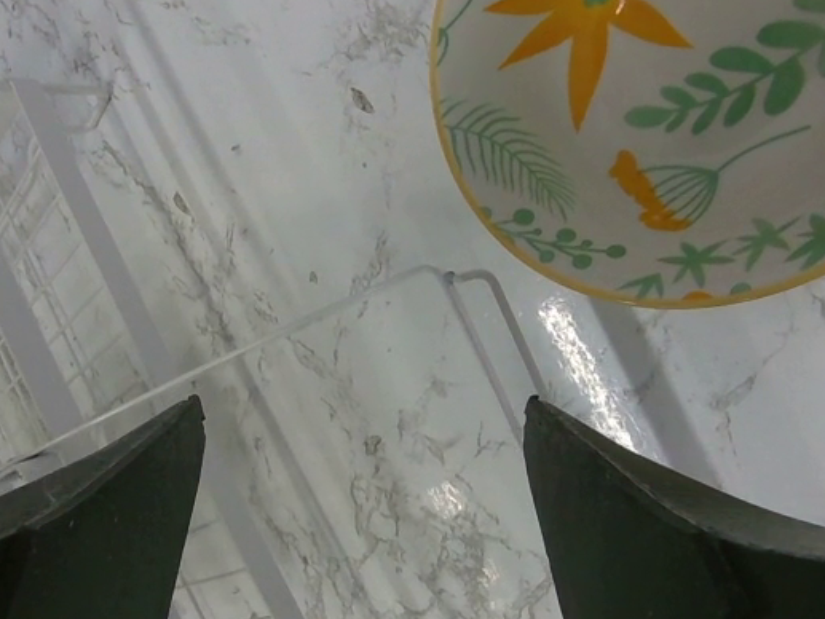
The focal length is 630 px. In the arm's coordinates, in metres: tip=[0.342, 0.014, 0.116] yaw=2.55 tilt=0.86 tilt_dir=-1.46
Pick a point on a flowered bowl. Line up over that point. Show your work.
Flowered bowl: pixel (658, 112)
Going straight down, the gripper lands at: (532, 327)
Error right in the picture ≈ 0.039 m
Error up in the picture ≈ 0.072 m
Picture right, in the arm's axes = (cos(yaw), sin(yaw)) = (cos(2.55), sin(2.55)) = (-0.830, 0.558)
Picture up, in the arm's axes = (-sin(yaw), cos(yaw)) = (-0.558, -0.830)
Move = error right · picture right + error up · picture up = 0.039 · (-0.830, 0.558) + 0.072 · (-0.558, -0.830) = (-0.073, -0.038) m
New position = tip + move = (0.342, 0.014) + (-0.073, -0.038) = (0.269, -0.024) m
Length of the move = √((-0.073)² + (-0.038)²) = 0.082 m
Lined up to begin with (within 0.02 m)? 0.082 ≥ 0.02, so no
